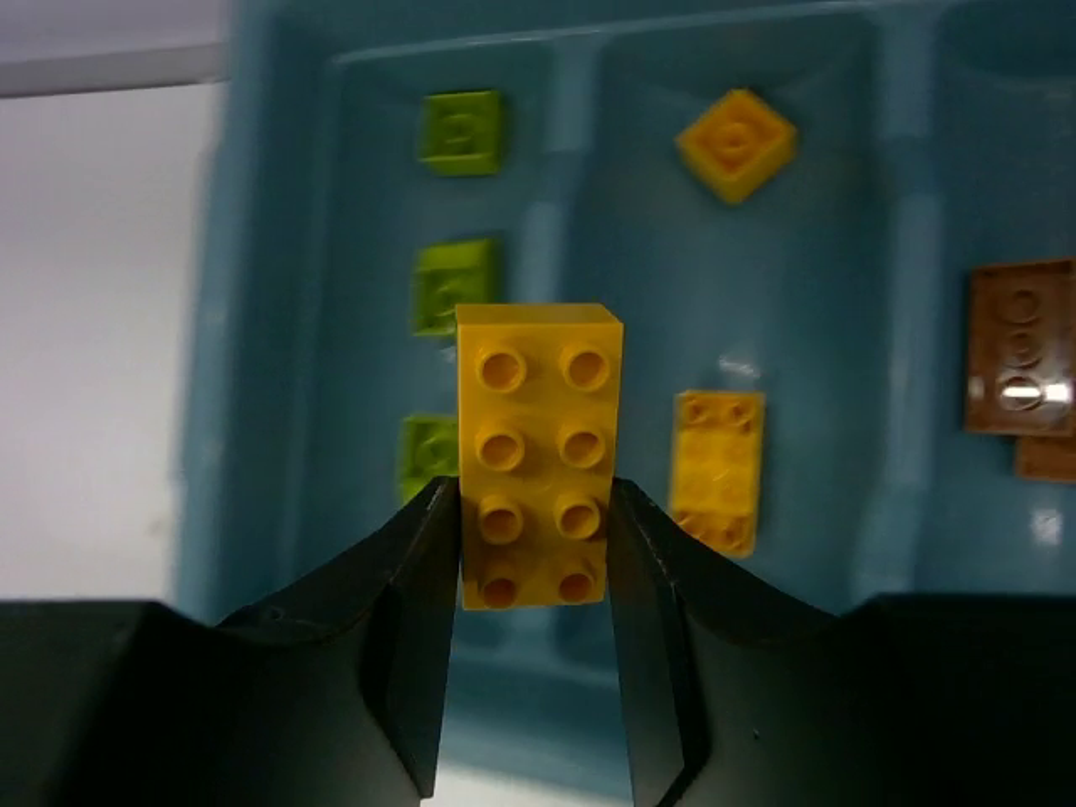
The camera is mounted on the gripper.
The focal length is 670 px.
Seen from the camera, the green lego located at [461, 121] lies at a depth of 303 mm.
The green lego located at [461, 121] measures 38 mm across.
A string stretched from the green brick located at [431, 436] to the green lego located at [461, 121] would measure 145 mm.
